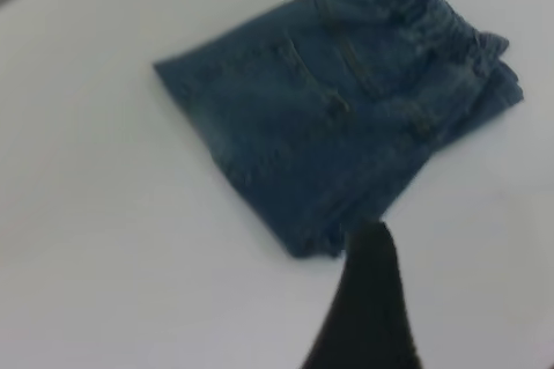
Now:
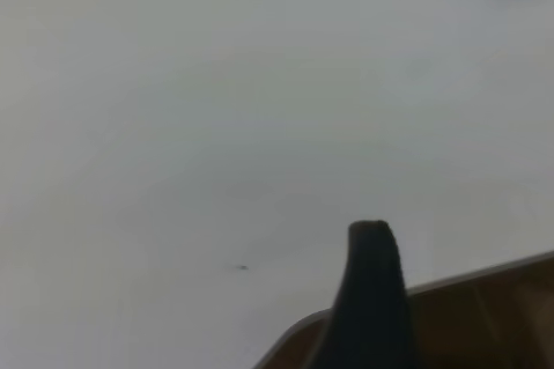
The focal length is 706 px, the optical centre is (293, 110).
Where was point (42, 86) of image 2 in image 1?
out of view
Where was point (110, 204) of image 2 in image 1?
out of view
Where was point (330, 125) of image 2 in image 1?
out of view
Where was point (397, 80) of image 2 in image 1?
out of view
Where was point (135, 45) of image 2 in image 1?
out of view
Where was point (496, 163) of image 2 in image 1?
out of view
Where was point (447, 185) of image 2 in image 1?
out of view
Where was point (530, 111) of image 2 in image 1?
out of view
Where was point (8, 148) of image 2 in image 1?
out of view
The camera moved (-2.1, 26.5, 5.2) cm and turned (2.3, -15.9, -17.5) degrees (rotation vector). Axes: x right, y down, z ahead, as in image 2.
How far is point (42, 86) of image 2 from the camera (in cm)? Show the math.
Same point in image 1: out of view, so can't triangulate
Depth by eye ~ 40.5 cm
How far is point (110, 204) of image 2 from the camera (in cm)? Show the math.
Same point in image 1: out of view, so can't triangulate
Depth by eye ~ 38.3 cm
